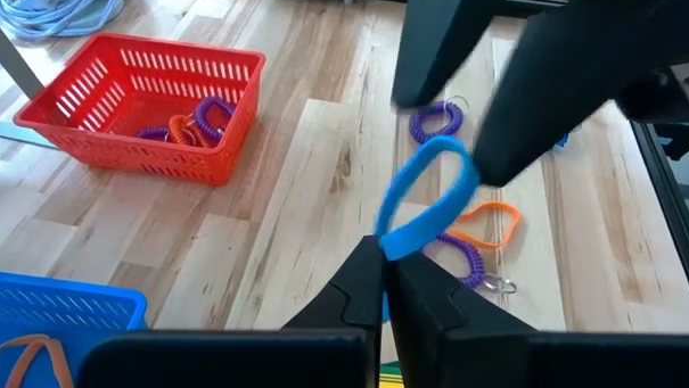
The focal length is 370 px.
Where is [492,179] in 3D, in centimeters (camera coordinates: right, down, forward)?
(3.6, -0.4, 8.9)

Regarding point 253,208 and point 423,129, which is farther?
point 423,129

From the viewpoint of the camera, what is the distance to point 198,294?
0.249m

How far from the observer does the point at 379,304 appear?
0.230 feet

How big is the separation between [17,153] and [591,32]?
0.405 m

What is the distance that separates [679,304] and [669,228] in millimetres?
68

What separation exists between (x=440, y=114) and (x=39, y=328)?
344 mm

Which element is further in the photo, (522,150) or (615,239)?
(615,239)

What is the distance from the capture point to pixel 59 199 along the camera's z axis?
0.287m

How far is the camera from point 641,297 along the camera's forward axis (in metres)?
0.255

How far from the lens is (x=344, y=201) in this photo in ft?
0.966

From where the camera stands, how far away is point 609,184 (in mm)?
312

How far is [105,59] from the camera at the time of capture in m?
0.322

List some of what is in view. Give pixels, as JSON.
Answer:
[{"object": "blue rubber band", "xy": [427, 200]}]

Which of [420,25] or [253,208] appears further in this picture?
[253,208]

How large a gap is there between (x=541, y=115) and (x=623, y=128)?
35.2 centimetres

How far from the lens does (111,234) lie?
0.271m

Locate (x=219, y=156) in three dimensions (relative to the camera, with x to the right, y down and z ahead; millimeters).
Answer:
(-87, -26, 257)
